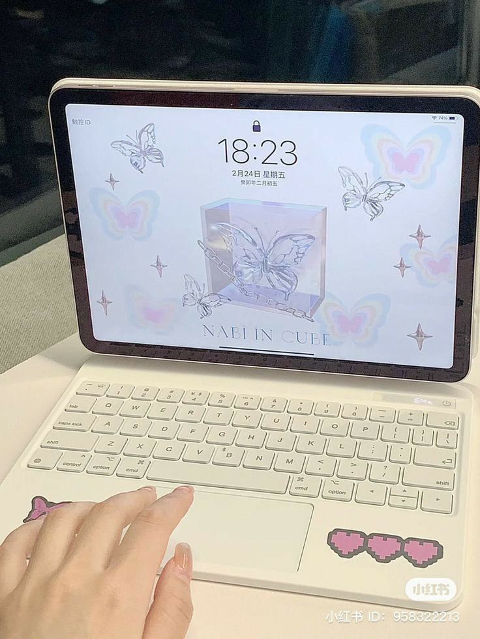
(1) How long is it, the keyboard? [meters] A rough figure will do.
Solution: 0.24
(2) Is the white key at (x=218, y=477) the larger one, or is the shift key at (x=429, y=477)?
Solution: white key
